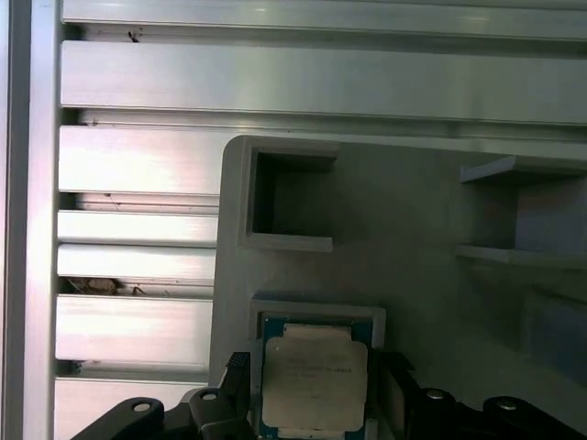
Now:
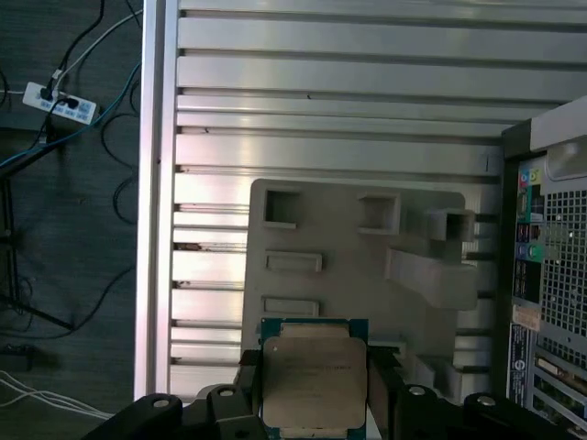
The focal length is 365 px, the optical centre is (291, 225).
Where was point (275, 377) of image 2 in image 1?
moved
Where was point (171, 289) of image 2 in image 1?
[57, 373]
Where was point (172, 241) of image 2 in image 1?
[59, 272]
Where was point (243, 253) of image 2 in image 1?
[208, 299]
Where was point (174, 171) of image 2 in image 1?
[60, 122]
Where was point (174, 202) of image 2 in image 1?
[62, 188]
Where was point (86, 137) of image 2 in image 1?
hidden
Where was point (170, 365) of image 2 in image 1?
out of view
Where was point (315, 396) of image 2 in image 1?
moved
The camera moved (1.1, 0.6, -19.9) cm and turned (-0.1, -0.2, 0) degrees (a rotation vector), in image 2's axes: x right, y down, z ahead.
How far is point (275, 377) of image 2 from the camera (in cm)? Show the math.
Match in image 1: it moved, so can't triangulate
Depth ≈ 14.9 cm
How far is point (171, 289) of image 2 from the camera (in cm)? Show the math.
Match in image 1: (57, 373)
Lens distortion: small
Without the rotation = (57, 373) rotated by (0.1, 0.2, 0) degrees = (59, 372)
Disparity in x = 59 - 171 = -112 px
Pixels from centre = 59 - 291 = -232 px
Depth = (focal length × move right - pixels from centre × move ahead) / disparity = (365 × 1.1 - (-232) × (-19.9)) / (-112) = (401.5 - 4616.8) / (-112) = -4215.3 / (-112) = 37.6 cm
